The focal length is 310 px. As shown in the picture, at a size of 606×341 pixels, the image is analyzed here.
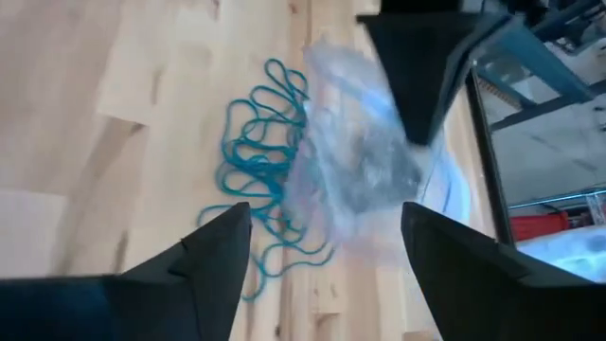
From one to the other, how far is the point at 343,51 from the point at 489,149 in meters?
0.36

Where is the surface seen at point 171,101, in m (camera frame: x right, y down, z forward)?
(-0.125, -0.065, 0.294)

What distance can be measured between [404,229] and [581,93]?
2.27 meters

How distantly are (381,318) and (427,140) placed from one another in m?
0.26

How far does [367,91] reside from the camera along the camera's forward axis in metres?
0.47

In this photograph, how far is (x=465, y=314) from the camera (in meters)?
0.07

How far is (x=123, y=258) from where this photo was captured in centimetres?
23.5

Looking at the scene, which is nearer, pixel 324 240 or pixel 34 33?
pixel 34 33

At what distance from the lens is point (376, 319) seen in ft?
1.15

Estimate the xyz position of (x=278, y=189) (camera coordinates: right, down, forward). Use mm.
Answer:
(-25, 22, 329)

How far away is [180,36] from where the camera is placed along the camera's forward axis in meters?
0.32

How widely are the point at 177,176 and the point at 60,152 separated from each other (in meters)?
0.09

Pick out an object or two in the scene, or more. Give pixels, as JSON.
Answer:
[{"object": "teal bands", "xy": [260, 166]}]

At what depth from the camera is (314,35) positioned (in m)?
0.44

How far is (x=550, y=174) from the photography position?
8.664ft

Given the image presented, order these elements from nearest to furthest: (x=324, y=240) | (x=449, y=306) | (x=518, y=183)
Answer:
(x=449, y=306) < (x=324, y=240) < (x=518, y=183)

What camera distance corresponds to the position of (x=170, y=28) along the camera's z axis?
31.6 centimetres

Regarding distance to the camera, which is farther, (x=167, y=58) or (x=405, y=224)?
(x=167, y=58)
